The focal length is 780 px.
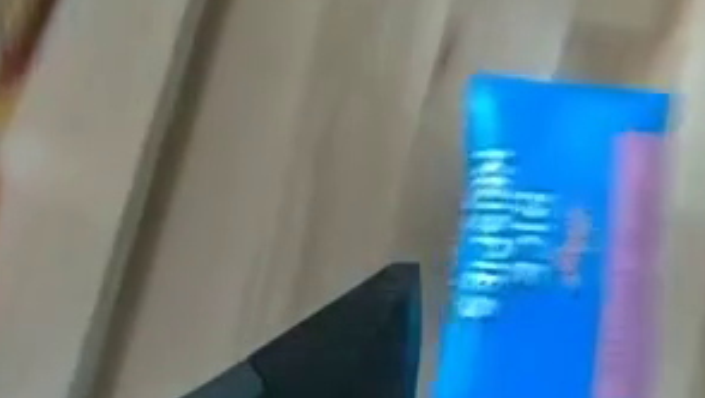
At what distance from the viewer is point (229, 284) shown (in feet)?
0.939

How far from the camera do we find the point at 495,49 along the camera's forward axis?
0.276 m

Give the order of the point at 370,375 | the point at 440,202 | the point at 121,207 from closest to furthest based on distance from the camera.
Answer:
the point at 370,375, the point at 121,207, the point at 440,202

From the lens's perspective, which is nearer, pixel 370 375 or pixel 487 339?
pixel 370 375

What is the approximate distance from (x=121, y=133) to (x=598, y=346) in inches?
6.33

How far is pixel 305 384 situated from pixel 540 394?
8.8cm

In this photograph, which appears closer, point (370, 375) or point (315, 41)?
point (370, 375)

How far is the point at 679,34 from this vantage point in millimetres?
264

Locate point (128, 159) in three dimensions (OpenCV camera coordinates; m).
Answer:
(-0.064, -0.012, 0.248)

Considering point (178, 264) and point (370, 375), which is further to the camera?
point (178, 264)

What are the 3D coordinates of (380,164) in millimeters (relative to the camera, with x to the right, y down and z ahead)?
(11, -12, 280)

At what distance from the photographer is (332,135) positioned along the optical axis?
0.284 meters

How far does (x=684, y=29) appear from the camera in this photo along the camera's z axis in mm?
264

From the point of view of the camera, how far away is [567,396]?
147 millimetres

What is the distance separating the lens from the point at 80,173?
0.249 metres

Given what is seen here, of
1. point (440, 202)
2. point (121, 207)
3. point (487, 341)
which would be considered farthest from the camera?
point (440, 202)

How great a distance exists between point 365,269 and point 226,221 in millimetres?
52

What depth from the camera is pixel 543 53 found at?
27.3 cm

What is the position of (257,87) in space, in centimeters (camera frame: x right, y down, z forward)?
(-3.2, -4.0, 29.0)

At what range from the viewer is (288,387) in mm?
72

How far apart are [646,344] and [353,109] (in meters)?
0.161

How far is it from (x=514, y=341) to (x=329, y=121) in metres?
0.152
